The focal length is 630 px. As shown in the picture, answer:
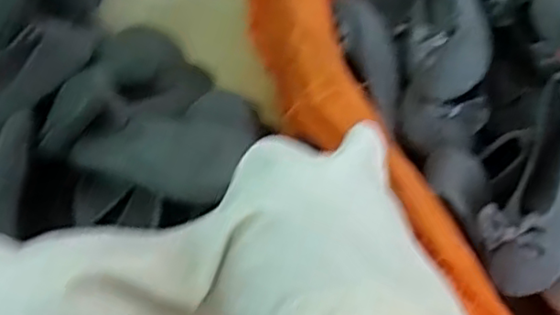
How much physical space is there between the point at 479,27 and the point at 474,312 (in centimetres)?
33.3

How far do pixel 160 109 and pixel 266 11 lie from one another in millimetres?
218

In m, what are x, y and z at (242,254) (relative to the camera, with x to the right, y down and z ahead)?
(-0.025, 0.068, 0.461)

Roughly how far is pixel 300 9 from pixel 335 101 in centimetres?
15.1

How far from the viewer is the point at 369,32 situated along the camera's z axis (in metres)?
0.778

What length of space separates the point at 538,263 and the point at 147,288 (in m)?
0.368

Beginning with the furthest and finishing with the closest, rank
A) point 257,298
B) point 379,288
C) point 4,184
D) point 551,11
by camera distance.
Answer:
point 4,184 → point 551,11 → point 257,298 → point 379,288

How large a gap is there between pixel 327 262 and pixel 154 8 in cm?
78.7

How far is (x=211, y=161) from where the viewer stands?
2.365 feet

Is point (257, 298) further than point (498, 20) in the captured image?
No

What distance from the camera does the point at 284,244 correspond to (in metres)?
0.430

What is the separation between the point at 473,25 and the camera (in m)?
0.692

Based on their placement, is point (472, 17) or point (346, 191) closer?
point (346, 191)

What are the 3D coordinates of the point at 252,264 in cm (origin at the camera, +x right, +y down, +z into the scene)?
(-1.9, 7.4, 45.2)

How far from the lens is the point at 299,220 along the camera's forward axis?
427 mm

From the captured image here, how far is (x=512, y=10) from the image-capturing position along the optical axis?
733 millimetres

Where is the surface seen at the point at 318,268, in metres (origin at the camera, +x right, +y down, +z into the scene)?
(0.026, 0.071, 0.411)

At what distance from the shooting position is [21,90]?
0.816 m

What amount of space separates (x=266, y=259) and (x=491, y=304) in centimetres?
21.2

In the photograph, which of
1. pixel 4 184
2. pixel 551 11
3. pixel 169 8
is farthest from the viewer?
pixel 169 8

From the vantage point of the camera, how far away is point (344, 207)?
0.421 m

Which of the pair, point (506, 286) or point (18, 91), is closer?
point (506, 286)

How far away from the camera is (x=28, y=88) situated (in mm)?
821
